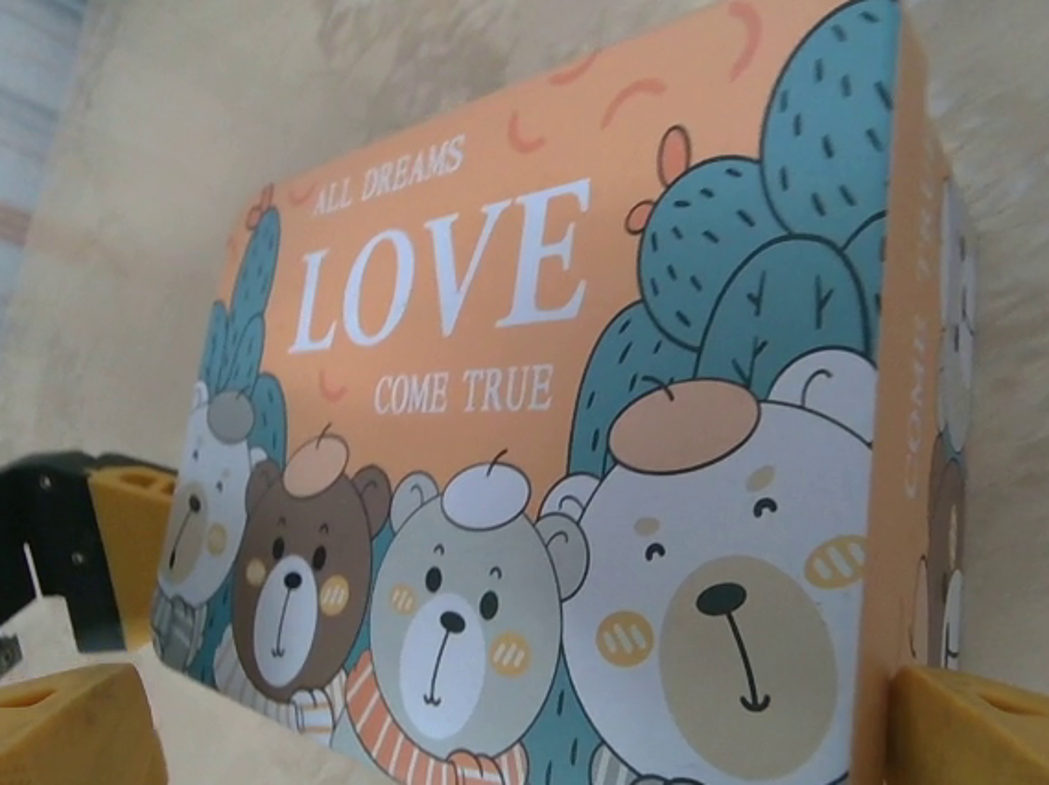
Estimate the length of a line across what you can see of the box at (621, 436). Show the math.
Physical size ≈ 17.3 cm
Endpoints: (189, 419), (959, 450)
Size in pixels = √((959 - 189)² + (450 - 419)²) = 771 px
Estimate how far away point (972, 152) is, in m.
0.150
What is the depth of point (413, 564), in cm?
12.7
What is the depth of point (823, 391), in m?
0.088
